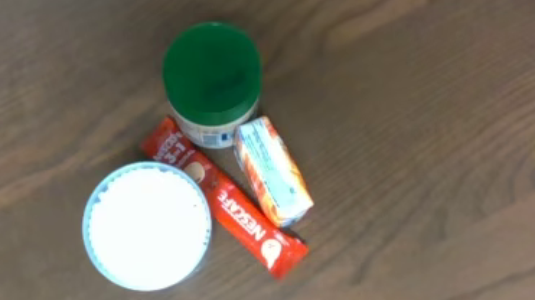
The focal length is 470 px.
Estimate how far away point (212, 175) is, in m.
0.364
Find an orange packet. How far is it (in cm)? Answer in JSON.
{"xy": [277, 248], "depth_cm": 35.3}
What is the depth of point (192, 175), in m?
0.369
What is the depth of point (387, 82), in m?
0.388
